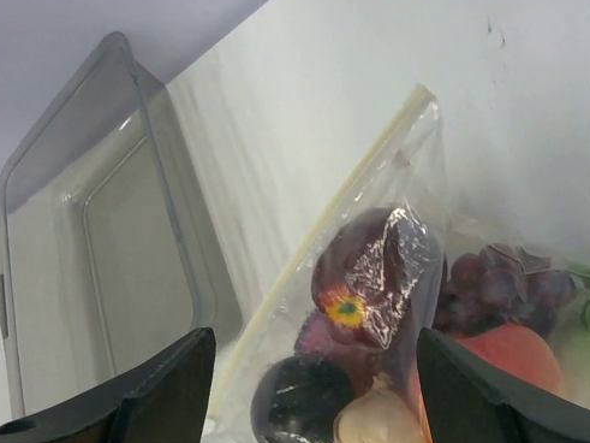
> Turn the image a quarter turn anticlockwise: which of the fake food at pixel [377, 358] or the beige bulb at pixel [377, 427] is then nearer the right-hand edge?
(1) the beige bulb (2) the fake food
1
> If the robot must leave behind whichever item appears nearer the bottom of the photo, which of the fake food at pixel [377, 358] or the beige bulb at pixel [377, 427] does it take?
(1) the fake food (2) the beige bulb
1
